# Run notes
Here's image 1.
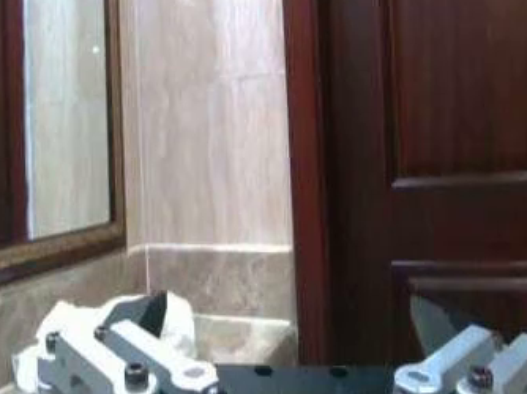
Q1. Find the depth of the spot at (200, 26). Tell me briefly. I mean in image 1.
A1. Roughly 120.8 centimetres.

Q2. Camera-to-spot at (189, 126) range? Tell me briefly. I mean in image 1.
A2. About 122.3 centimetres.

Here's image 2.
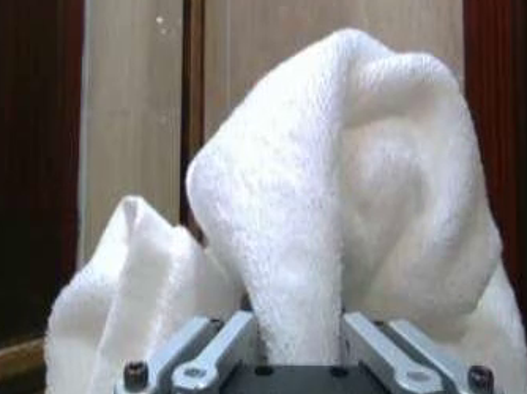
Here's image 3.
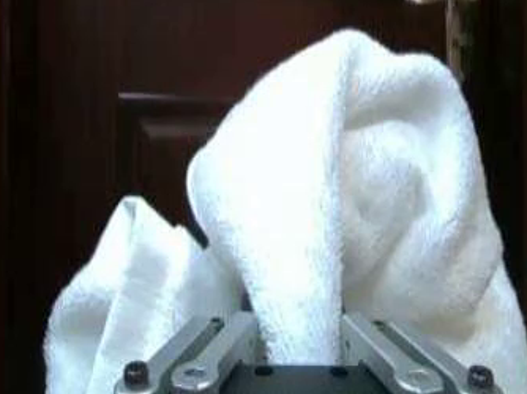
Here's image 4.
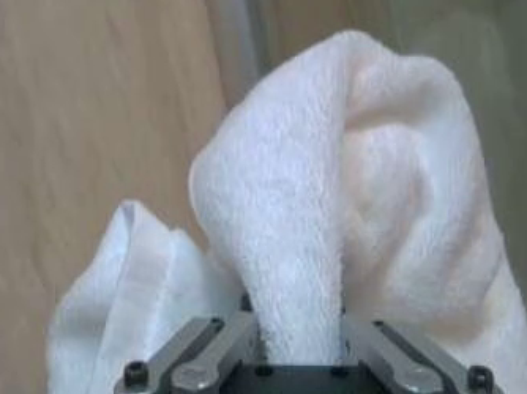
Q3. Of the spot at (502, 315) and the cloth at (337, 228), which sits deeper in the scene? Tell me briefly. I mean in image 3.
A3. The spot at (502, 315), I'd say.

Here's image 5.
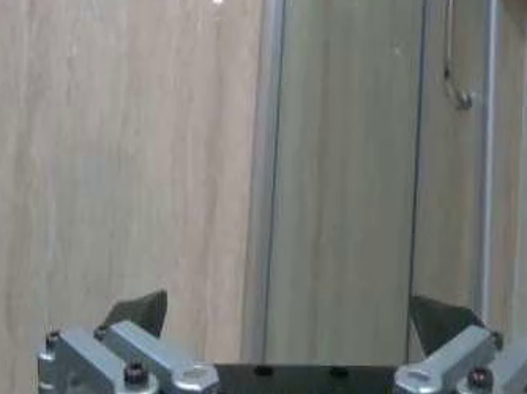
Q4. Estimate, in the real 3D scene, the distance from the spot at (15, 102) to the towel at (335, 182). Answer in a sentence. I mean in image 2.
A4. My estimate is 111.9 centimetres.

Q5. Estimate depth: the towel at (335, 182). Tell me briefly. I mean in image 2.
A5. Roughly 19.9 centimetres from the viewpoint.

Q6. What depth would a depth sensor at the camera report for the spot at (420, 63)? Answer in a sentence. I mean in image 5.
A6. I'd estimate 69.4 centimetres.

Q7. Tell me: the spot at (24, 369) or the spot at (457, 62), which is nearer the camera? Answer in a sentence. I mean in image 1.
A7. The spot at (24, 369) is the nearer one.

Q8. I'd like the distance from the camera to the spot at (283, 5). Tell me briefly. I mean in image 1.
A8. Depth: 110.2 centimetres.

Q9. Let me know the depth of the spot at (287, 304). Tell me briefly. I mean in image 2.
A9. 17.9 centimetres, roughly.

